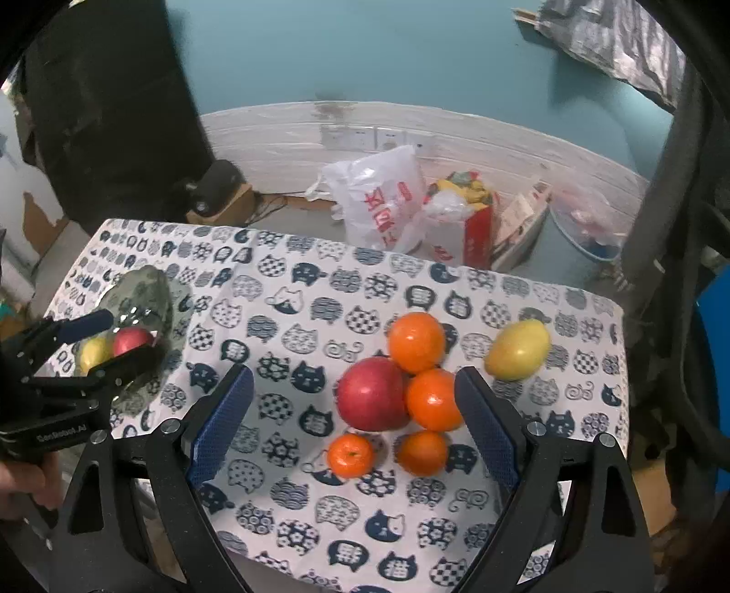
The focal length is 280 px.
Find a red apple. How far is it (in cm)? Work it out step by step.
Position in the image: (371, 402)
Edges: (336, 400), (404, 390)
Apparent size = √((404 − 336)² + (400 − 390)²) = 69 px
Actual size ≈ 6.3 cm
Depth = focal length × actual size ÷ apparent size = 280 × 6.3 ÷ 69 = 25.6 cm
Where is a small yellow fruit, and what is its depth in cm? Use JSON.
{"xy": [520, 346], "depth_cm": 24.8}
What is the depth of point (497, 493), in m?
0.215
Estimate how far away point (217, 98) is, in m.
0.715
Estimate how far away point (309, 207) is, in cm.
102.1
